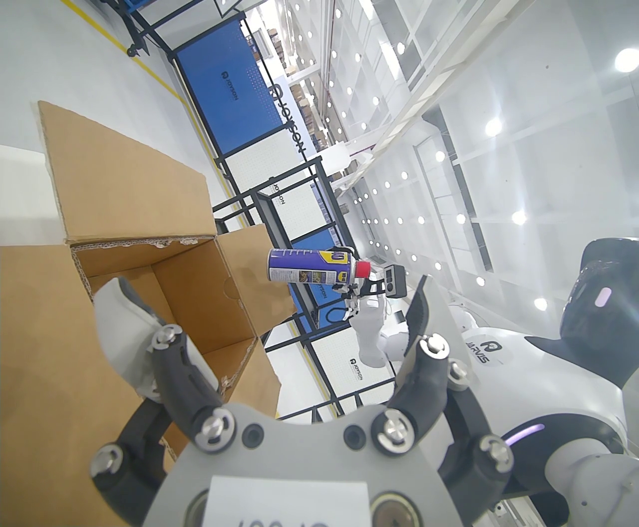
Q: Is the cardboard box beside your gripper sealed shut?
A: No, its flaps are open.
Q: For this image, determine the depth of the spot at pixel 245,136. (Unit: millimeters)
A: about 3076 mm
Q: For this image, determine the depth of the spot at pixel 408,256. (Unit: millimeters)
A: about 6458 mm
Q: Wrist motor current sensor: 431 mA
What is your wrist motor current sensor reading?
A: 431 mA
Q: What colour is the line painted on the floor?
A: Yellow
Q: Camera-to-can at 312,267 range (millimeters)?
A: about 460 mm
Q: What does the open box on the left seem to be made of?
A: It seems to be made of brown corrugated cardboard.
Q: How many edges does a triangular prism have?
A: A triangular prism has nine edges.
